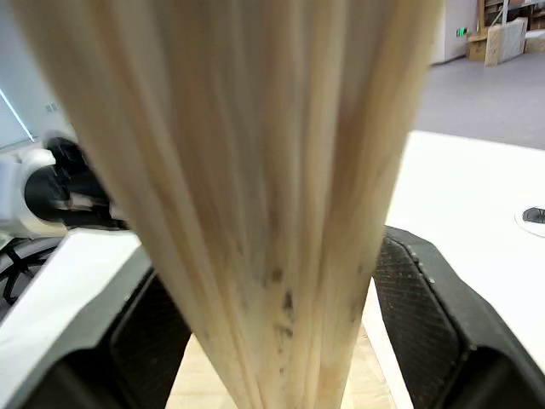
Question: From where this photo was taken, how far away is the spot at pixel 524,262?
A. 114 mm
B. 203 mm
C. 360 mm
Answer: B

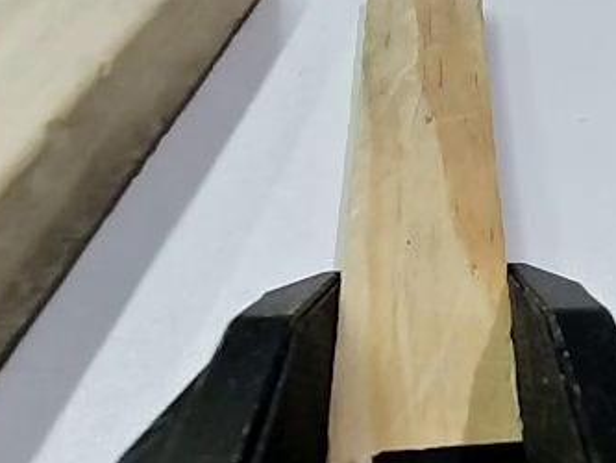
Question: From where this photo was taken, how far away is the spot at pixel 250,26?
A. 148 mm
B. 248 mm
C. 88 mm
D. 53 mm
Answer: A

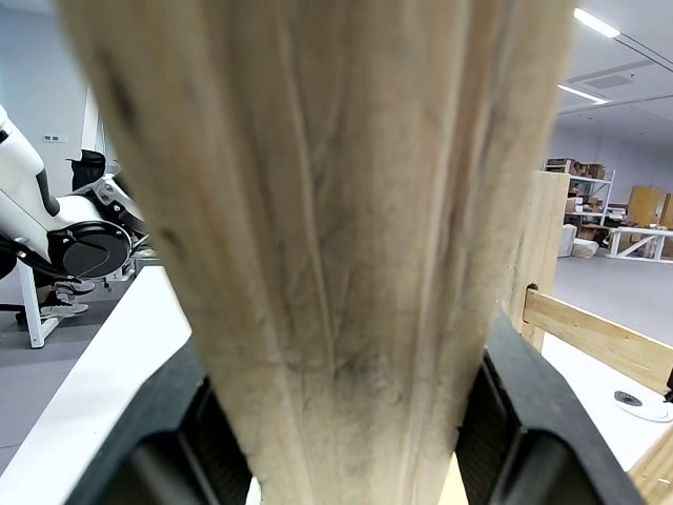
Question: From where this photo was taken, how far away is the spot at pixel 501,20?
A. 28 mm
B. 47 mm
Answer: B

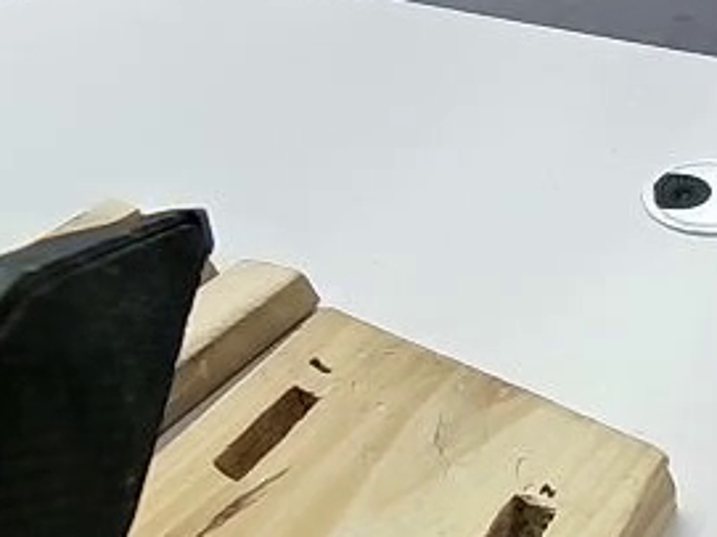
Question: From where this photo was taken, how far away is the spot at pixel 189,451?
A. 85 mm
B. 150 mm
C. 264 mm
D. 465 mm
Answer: C

